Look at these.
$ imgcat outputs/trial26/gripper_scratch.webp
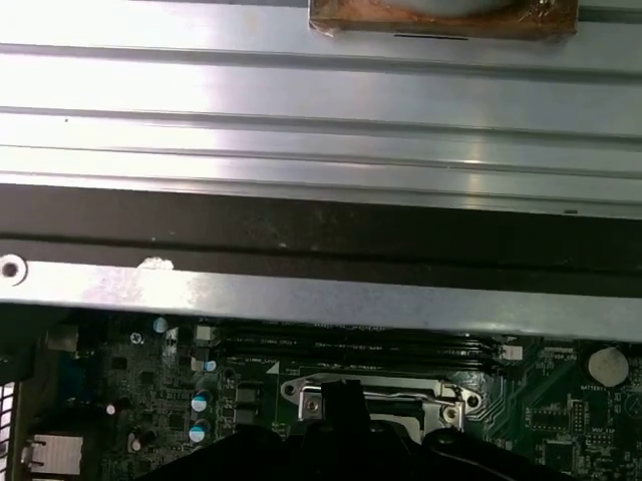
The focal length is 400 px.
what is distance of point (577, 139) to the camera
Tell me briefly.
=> Estimated at 0.240 m.
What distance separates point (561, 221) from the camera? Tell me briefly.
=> Around 0.059 m.
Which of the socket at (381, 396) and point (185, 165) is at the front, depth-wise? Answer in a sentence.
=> The socket at (381, 396) is the nearer one.
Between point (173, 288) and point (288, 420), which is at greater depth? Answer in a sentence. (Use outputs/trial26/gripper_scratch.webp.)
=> Point (288, 420) is the farther one.
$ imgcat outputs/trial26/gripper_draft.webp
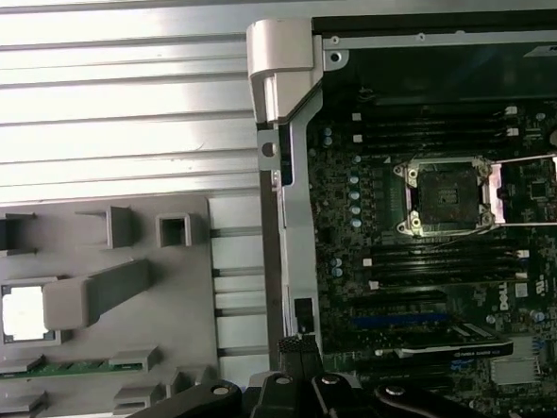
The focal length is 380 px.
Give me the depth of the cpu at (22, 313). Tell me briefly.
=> Close to 0.348 m.
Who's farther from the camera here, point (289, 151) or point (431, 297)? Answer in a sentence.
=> Point (431, 297) is the more distant one.
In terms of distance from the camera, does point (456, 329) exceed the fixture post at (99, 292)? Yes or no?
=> yes
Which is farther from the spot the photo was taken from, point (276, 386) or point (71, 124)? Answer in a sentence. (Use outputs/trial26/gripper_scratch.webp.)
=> Point (71, 124) is deeper.
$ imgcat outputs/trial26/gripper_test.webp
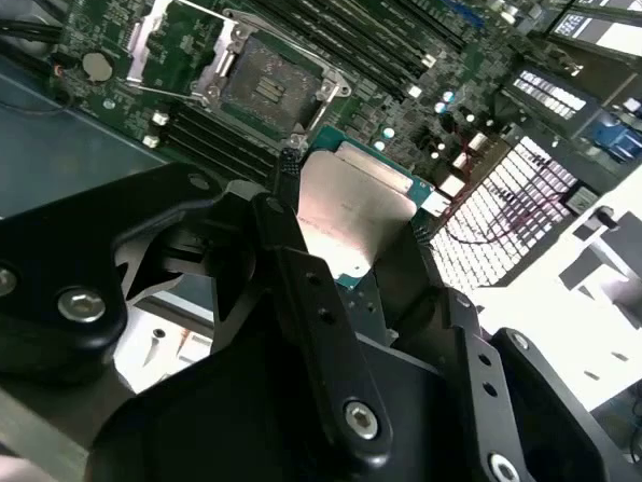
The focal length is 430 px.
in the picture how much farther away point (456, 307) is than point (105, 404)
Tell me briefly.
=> Roughly 0.052 m.
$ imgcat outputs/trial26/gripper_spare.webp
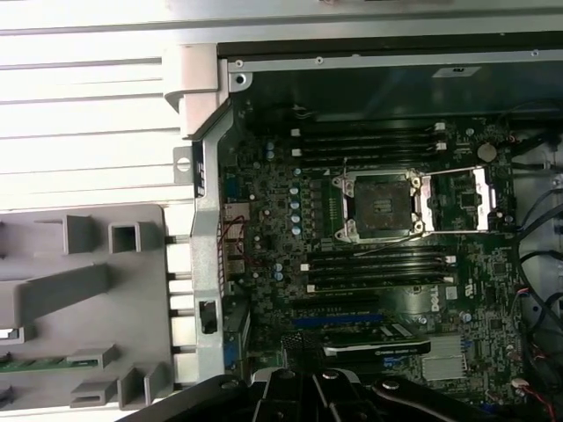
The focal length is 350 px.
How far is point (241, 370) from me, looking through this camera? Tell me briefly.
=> About 0.252 m.
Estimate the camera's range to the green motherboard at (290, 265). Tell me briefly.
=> Roughly 0.360 m.
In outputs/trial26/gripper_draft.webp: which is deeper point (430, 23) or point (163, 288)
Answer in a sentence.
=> That's point (163, 288).
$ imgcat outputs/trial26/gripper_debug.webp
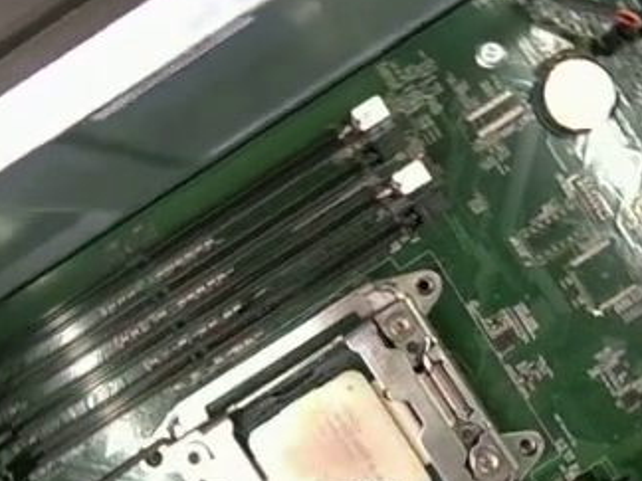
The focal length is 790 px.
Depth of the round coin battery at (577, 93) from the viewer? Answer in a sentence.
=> The depth is 0.221 m.
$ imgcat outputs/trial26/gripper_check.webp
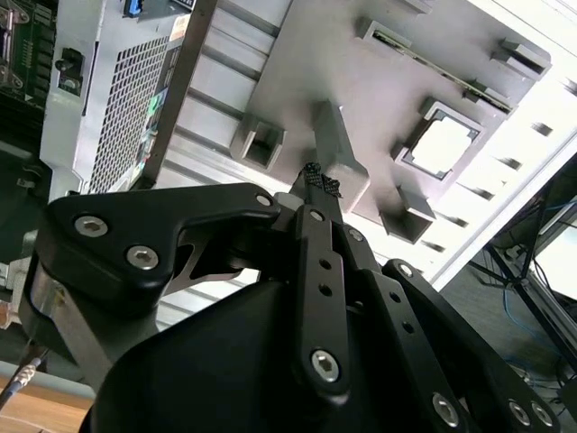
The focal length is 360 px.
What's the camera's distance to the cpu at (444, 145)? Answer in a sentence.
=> Its depth is about 0.325 m.
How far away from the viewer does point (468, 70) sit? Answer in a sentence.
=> It's roughly 0.305 m from the lens.
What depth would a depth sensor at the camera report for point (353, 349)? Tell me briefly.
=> About 0.080 m from the camera.
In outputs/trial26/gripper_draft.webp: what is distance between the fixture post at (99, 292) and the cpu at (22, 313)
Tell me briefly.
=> Looks like 0.161 m.
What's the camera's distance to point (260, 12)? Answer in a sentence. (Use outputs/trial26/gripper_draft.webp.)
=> I'd estimate 0.384 m.
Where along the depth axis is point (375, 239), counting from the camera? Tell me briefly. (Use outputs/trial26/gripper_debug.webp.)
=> Somewhere near 0.225 m.
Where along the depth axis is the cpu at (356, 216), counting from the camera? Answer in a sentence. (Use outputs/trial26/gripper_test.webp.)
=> It's about 0.148 m away.
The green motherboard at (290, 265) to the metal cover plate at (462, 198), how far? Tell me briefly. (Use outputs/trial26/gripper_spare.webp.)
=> approx 0.194 m
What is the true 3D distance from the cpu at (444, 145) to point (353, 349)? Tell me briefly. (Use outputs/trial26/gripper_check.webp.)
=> approx 0.292 m
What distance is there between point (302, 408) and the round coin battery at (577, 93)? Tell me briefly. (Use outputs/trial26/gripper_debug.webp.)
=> About 0.118 m.
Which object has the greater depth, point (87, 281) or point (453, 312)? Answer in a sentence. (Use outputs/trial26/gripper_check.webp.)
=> Point (453, 312) is the farther one.
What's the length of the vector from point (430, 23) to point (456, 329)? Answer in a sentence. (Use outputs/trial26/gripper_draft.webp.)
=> I get 0.241 m.
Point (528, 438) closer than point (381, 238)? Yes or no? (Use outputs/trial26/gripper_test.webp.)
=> yes
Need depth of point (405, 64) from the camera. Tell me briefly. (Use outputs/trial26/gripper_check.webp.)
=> About 0.304 m.
